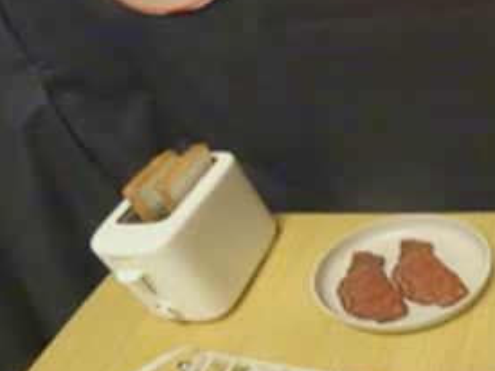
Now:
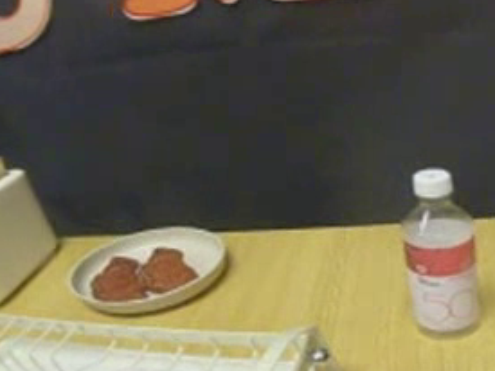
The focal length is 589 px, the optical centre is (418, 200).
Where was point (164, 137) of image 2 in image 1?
[396, 108]
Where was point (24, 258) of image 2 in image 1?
[246, 257]
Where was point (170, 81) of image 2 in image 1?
[399, 47]
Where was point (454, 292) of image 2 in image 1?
out of view
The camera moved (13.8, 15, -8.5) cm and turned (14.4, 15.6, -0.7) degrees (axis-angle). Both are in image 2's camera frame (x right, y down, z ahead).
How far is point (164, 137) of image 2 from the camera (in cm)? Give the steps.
In image 1: (396, 108)
Lens distortion: too large to triangulate
Estimated depth ≈ 77.6 cm
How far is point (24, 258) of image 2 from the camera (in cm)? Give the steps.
In image 1: (246, 257)
Lens distortion: too large to triangulate
Estimated depth ≈ 66.3 cm
